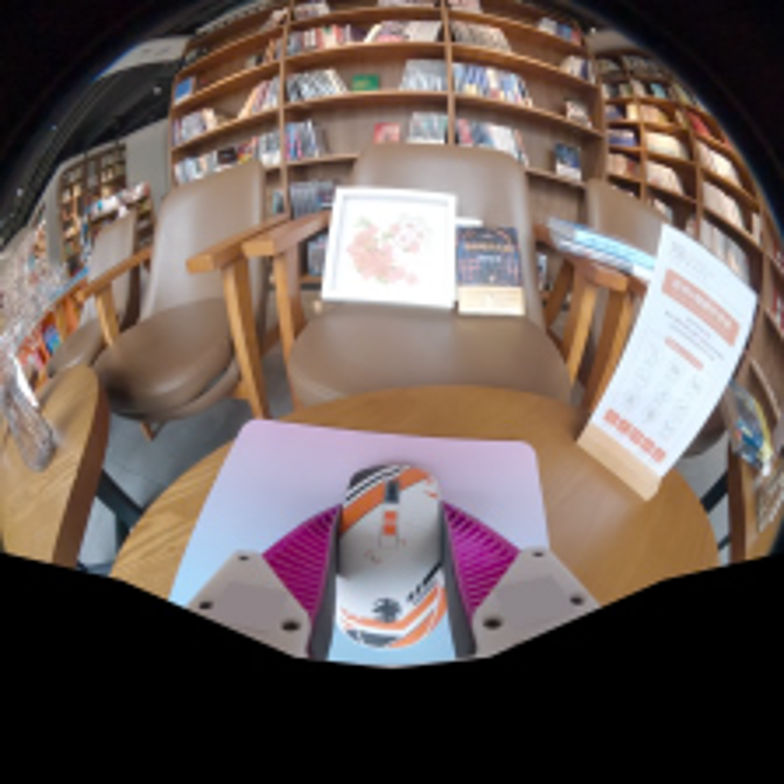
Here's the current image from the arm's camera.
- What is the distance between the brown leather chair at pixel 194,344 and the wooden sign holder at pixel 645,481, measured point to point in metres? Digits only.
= 0.780
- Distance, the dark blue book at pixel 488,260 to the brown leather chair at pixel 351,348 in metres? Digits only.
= 0.366
